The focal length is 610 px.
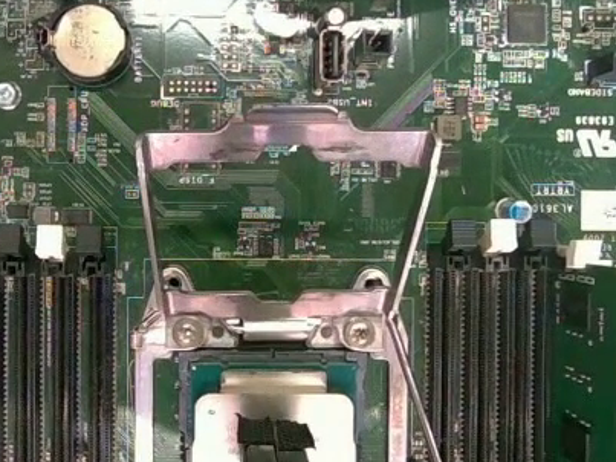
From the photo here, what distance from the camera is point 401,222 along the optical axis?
6.95 inches

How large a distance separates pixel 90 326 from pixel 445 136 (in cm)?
11.2

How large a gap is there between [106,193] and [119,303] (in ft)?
0.102

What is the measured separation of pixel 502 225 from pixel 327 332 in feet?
0.175

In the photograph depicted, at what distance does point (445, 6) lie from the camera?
0.177 meters

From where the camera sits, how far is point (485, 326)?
0.579 ft

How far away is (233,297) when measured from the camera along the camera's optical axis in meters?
0.169

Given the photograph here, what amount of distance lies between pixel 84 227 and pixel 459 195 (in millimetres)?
104

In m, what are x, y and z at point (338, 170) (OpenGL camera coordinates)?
(0.008, 0.017, -0.174)

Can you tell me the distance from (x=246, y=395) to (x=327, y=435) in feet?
0.080

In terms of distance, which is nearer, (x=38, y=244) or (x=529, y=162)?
(x=38, y=244)

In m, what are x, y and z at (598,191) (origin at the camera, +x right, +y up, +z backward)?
(0.083, 0.011, -0.184)

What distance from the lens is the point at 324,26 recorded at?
0.534 feet

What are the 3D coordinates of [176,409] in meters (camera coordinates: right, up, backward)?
(-0.037, -0.049, -0.166)

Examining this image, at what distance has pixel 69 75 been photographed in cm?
15.9

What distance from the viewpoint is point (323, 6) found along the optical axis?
0.567 ft

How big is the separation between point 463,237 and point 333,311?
1.57 inches

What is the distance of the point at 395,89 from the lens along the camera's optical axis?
176 mm

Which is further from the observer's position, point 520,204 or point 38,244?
point 520,204

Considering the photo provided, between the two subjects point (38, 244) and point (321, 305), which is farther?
point (321, 305)

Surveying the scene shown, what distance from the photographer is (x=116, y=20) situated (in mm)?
159
